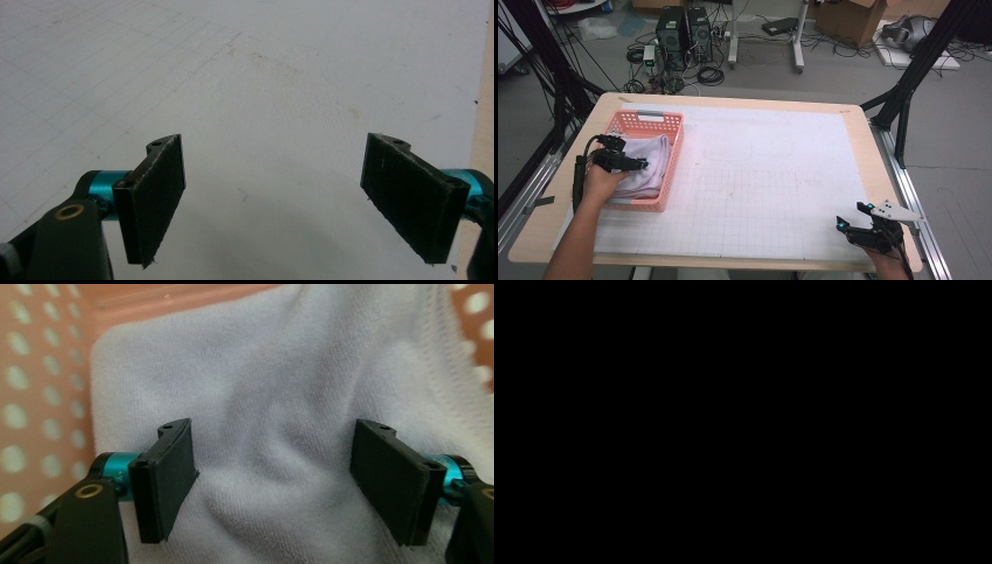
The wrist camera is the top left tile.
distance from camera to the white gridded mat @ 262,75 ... 20.4 cm.
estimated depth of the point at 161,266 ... 12.1 cm.
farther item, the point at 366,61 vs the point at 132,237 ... The point at 366,61.
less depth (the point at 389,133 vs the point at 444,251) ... The point at 444,251.
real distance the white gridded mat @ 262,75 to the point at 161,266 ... 15.0 cm.
